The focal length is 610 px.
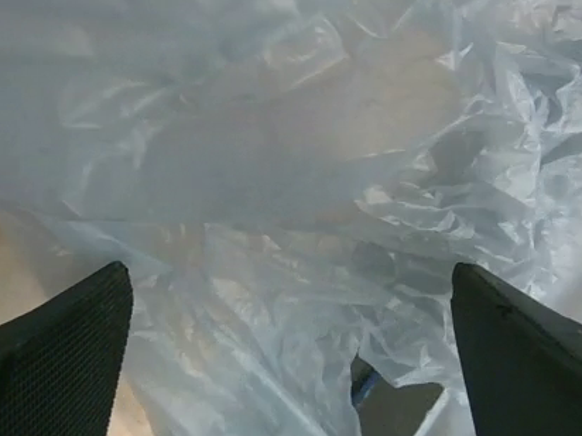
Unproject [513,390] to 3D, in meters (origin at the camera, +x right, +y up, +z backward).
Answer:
(0.039, -0.030, -0.108)

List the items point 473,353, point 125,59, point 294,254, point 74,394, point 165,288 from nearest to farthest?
1. point 74,394
2. point 473,353
3. point 125,59
4. point 165,288
5. point 294,254

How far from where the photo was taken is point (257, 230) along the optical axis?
21.3 cm

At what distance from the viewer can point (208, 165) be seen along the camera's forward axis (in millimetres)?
197

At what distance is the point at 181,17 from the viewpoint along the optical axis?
0.601 ft

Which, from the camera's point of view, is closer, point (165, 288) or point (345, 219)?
point (165, 288)

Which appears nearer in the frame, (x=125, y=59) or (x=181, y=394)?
(x=125, y=59)

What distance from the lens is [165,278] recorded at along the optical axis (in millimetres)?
197

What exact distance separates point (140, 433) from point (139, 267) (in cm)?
6.1

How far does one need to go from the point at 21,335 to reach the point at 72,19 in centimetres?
10.0

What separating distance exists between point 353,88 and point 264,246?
66 mm

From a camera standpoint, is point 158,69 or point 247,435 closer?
point 158,69

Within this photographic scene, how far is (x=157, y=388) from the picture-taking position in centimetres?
20.2

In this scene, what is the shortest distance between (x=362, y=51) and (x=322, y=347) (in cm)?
11.3

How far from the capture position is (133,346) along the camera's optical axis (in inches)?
7.61

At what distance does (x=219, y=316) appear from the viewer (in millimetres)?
210

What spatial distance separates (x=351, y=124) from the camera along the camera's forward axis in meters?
0.222

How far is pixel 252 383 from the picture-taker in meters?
0.223

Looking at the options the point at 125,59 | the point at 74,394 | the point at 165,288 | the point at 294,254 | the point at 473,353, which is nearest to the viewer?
the point at 74,394

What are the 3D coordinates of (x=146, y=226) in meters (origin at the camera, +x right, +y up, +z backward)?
(-0.045, -0.003, -0.189)

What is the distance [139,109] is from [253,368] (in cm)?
10.1

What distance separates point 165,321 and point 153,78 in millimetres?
77

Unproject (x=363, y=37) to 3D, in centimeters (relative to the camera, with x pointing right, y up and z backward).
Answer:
(2.7, 6.7, -22.3)
